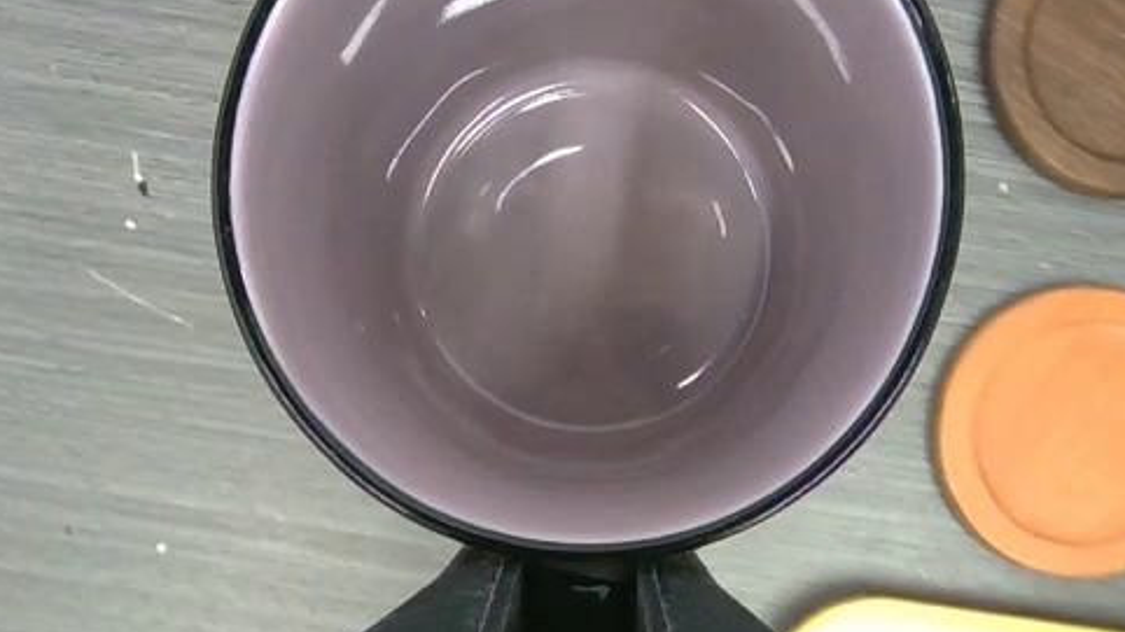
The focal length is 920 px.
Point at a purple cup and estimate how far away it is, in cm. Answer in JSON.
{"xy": [589, 176], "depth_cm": 13.8}
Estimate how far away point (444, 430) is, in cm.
12.7
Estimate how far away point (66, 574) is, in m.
0.289
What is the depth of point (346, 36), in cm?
11.2
